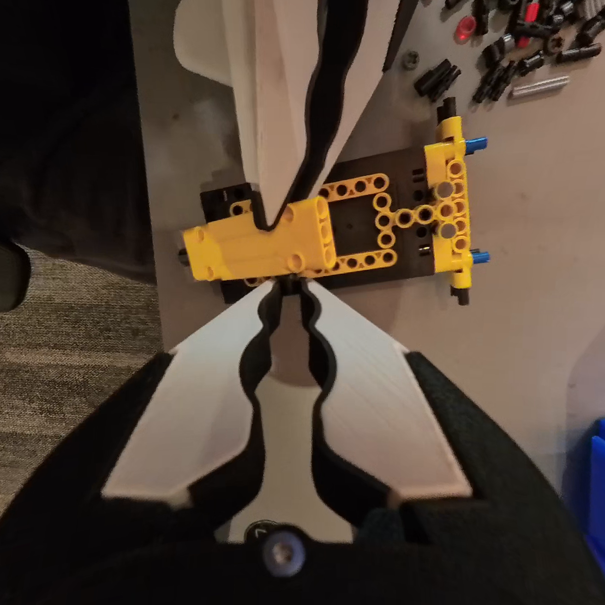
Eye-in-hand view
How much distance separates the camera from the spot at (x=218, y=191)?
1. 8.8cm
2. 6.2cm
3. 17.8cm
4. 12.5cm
3
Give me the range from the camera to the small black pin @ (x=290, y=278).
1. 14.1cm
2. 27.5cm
1
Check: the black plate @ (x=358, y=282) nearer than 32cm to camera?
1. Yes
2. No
1
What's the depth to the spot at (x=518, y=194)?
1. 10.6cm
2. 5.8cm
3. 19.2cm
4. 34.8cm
3
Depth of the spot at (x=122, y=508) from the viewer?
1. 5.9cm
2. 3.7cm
1
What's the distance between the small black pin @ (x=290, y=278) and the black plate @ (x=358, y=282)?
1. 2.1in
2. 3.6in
1
